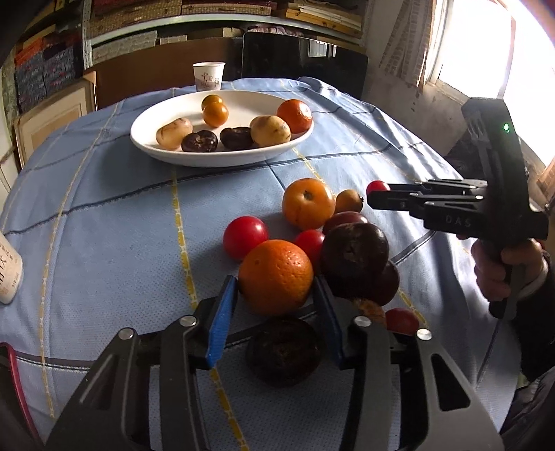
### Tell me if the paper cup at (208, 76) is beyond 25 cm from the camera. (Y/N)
Y

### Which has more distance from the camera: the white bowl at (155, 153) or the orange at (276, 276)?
The white bowl

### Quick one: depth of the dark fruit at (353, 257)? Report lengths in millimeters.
116 mm

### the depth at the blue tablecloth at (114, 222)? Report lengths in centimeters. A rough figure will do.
16 cm

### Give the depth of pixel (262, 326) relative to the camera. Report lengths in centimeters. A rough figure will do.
12 cm

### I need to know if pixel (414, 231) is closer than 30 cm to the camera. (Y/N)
Y

